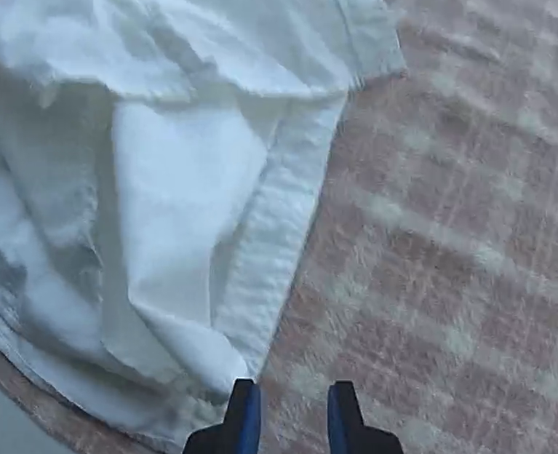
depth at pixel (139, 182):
15.9 centimeters
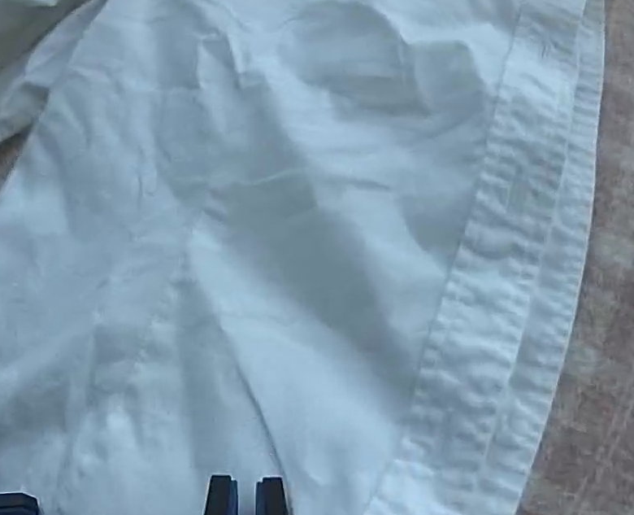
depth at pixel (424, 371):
13.4 centimeters
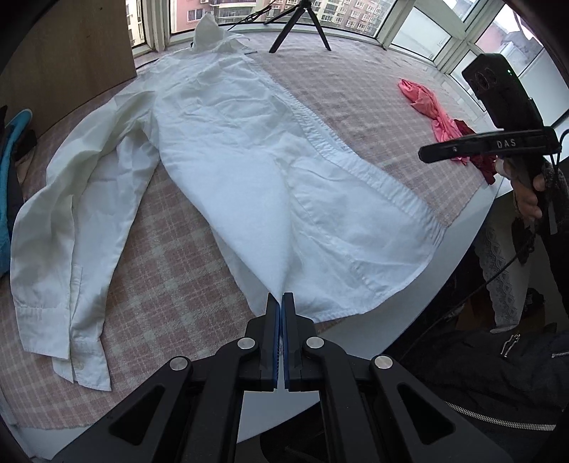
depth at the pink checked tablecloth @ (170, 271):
20.3 centimeters
